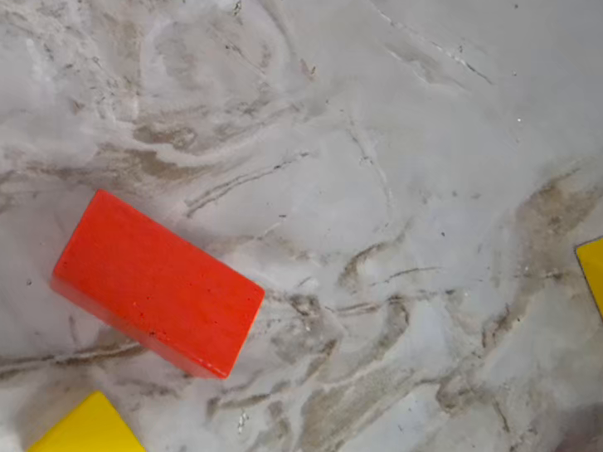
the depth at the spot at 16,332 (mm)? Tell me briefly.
Roughly 167mm.
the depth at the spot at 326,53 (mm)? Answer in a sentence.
It's roughly 245mm from the lens.
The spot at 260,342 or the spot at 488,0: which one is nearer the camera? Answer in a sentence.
It's the spot at 260,342.
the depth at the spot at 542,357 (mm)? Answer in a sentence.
It's about 257mm away.
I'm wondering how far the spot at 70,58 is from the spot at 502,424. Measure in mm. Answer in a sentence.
It comes to 203mm.
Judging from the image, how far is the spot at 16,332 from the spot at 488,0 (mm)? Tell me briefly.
About 236mm apart.
